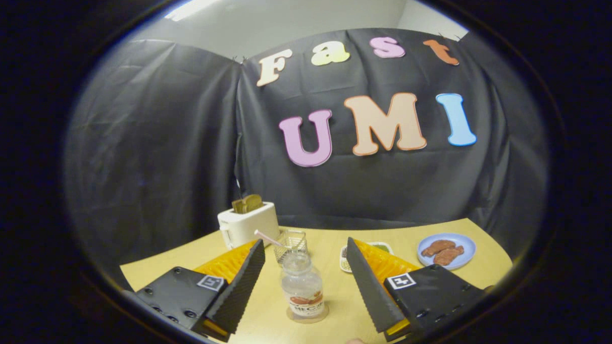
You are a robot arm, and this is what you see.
the bottle near 302,287 or pixel 440,122 farther away - Pixel 440,122.
closer to viewer pixel 403,249 vs pixel 271,295 - Pixel 271,295.
camera range to pixel 252,167 - 111.3 centimeters.
camera depth of pixel 186,187 - 85.3 centimeters.
